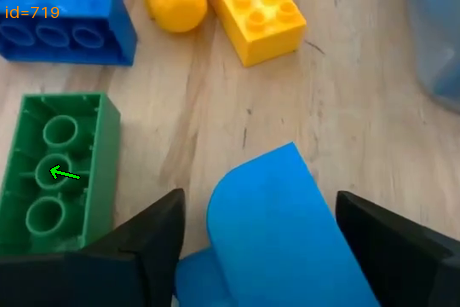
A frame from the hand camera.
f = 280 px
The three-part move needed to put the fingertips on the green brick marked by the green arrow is 0.07 metres to the left, 0.02 metres up and 0.01 metres back.
